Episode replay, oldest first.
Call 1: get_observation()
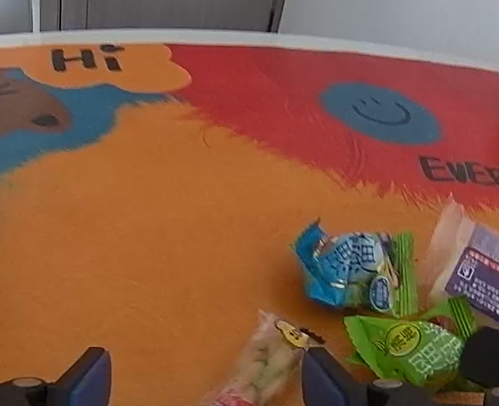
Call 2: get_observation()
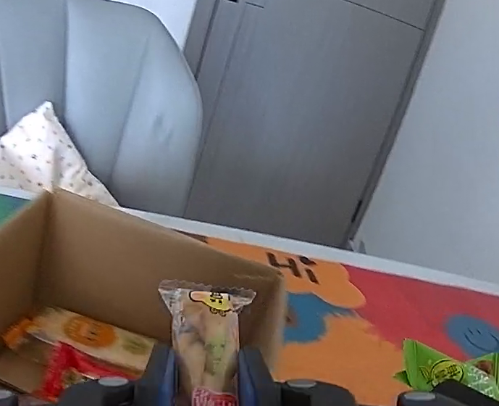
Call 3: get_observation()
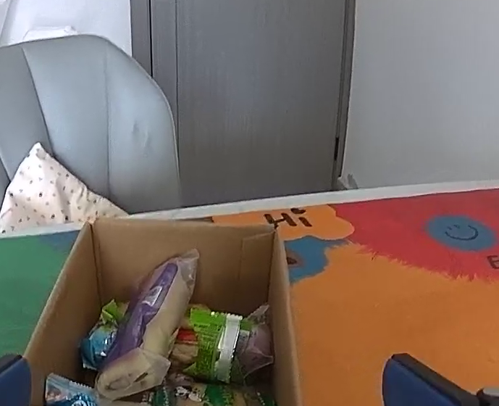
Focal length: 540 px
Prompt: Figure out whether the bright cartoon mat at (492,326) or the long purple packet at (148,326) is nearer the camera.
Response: The long purple packet

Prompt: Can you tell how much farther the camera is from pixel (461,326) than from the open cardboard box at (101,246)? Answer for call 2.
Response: Around 215 millimeters

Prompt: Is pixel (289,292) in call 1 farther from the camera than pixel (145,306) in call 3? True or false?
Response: False

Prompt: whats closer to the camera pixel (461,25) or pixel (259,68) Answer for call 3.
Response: Pixel (461,25)

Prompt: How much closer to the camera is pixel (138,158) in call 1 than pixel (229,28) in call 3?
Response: 1641 millimeters

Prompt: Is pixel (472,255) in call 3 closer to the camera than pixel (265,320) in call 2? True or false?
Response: False

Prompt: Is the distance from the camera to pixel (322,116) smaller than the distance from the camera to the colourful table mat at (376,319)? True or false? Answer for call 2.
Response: False

